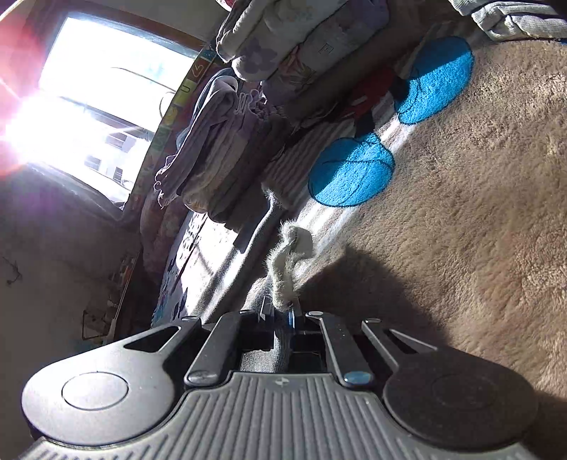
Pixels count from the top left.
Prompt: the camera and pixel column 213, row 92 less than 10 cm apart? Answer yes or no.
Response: no

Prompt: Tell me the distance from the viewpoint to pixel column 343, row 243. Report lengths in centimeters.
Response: 19.2

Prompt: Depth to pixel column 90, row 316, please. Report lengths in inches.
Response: 66.0

